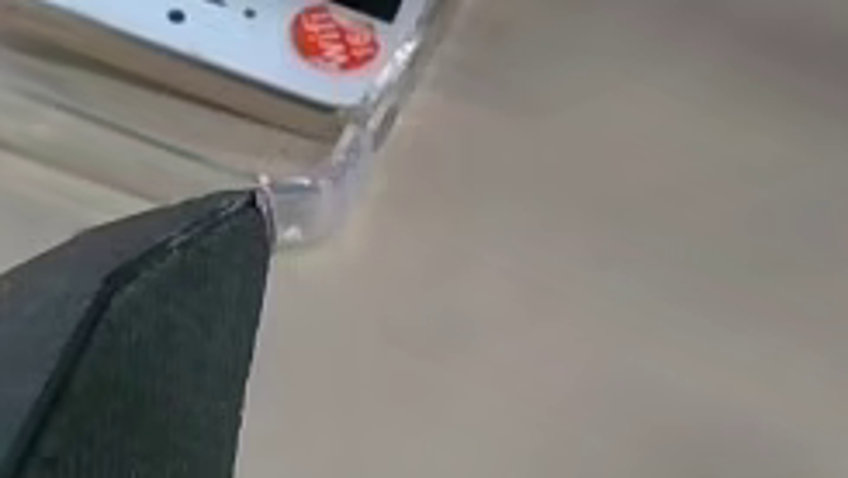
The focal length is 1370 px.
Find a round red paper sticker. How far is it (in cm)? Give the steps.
Position in the image: (327, 39)
Opposite edges: (292, 22), (371, 58)
Size in pixels = sqrt((371 - 292)^2 + (58 - 22)^2) = 87 px
Actual size: about 1.1 cm
Distance = focal length * actual size / size in pixels = 1370 * 1.1 / 87 = 17.3 cm
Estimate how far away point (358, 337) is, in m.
0.15
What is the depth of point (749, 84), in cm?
19.0
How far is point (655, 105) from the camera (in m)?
0.18
